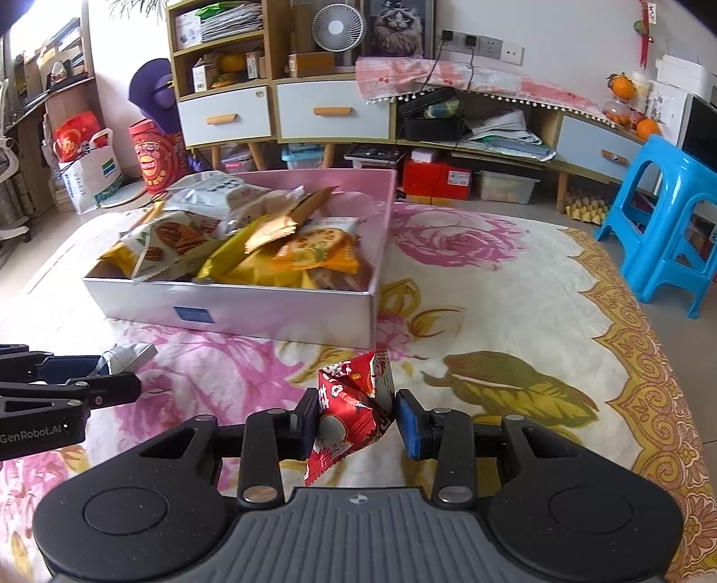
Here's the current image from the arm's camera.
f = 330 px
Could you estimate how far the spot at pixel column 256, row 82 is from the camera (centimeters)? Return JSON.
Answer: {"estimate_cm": 83.7}
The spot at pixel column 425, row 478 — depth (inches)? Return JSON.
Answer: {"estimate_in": 6.0}
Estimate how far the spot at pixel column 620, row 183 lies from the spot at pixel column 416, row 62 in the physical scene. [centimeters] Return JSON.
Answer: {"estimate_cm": 81.3}
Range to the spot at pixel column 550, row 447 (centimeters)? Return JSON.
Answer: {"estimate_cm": 7.1}
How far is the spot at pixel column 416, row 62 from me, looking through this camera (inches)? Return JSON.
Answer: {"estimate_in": 31.6}
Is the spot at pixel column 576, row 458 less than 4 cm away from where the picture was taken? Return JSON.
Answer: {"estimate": false}
